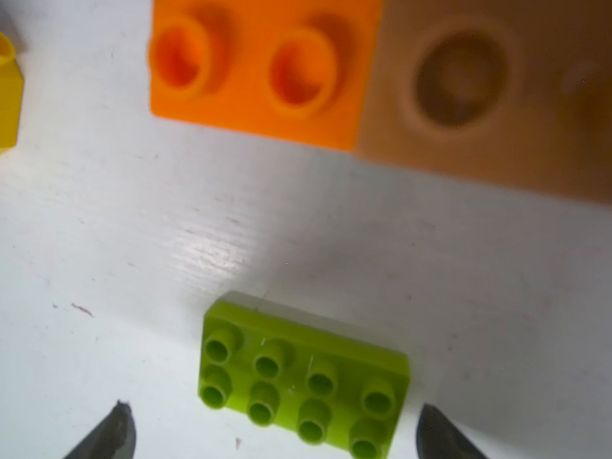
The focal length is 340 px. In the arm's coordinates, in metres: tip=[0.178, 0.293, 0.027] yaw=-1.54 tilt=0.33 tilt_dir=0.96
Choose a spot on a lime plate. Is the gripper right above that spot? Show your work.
Lime plate: at (304, 391)
Going straight down, the gripper lands at: (277, 405)
Gap right in the image ≈ 0.008 m
Gap up in the image ≈ 0.005 m
Image right, in the arm's axes = (cos(yaw), sin(yaw)) = (cos(-1.54), sin(-1.54)) = (0.031, -1.000)
Image up, in the arm's axes = (-sin(yaw), cos(yaw)) = (1.000, 0.031)
Move = gap right · image right + gap up · image up = 0.008 · (0.031, -1.000) + 0.005 · (1.000, 0.031) = (0.005, -0.008) m
Goal = tip + move = (0.178, 0.293) + (0.005, -0.008) = (0.183, 0.285) m
Length of the move = √(0.005² + (-0.008)²) = 0.009 m
Lined up (within 0.02 m)? 0.009 < 0.02, so yes
